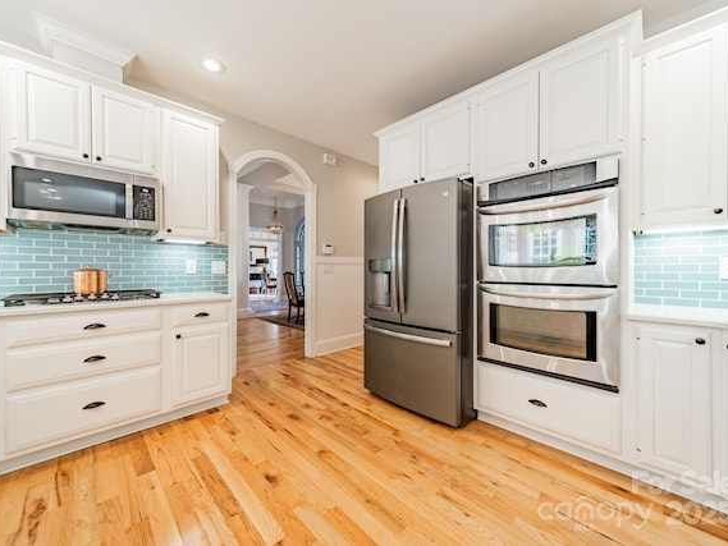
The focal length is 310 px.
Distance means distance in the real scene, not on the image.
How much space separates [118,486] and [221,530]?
2.29 feet

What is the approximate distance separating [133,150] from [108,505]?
2202mm

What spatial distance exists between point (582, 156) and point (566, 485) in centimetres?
180

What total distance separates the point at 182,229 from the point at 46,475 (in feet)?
5.58

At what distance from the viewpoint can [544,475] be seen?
1734mm

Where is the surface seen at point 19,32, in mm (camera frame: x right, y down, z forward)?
(-2363, -1650, 2041)

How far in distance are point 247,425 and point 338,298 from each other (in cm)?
221

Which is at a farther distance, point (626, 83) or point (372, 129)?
point (372, 129)

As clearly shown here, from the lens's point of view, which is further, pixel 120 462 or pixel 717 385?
pixel 120 462

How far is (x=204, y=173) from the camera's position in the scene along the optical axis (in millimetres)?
2577

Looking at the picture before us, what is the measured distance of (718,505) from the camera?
149 centimetres

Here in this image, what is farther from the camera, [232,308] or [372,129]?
[372,129]

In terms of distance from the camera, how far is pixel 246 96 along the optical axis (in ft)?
9.39

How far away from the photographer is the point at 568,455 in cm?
191

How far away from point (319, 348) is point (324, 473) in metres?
2.27

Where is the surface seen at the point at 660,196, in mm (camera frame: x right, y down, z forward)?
(1655, -430, 1784)

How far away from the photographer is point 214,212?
104 inches

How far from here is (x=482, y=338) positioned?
7.26ft

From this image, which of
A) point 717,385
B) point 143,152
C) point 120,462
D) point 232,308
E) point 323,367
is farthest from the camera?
point 323,367

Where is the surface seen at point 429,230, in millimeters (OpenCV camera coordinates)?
(474, -311, 2288)

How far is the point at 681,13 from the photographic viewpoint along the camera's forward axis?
6.42 feet

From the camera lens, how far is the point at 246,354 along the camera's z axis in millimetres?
3956

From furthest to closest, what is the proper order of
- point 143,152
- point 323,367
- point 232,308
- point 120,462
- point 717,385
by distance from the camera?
point 323,367 > point 232,308 > point 143,152 > point 120,462 > point 717,385
